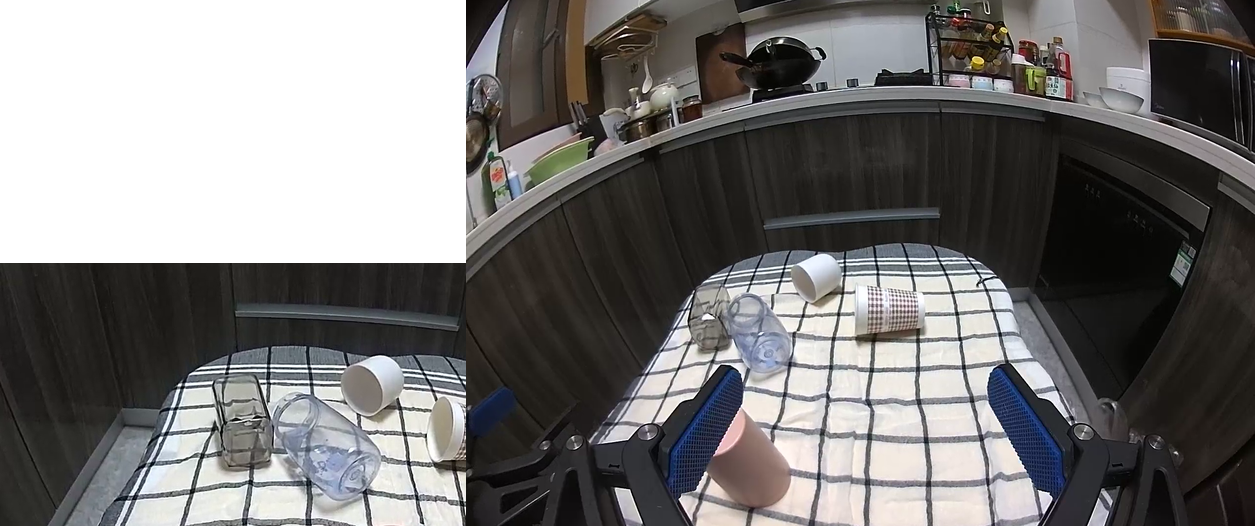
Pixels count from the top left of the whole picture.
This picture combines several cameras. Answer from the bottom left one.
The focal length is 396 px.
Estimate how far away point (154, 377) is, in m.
1.165
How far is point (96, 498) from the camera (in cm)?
105.7
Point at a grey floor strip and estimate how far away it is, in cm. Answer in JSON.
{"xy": [96, 482], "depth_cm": 110.7}
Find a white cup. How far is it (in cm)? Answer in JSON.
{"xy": [373, 383], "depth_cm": 45.6}
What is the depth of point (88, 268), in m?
0.961
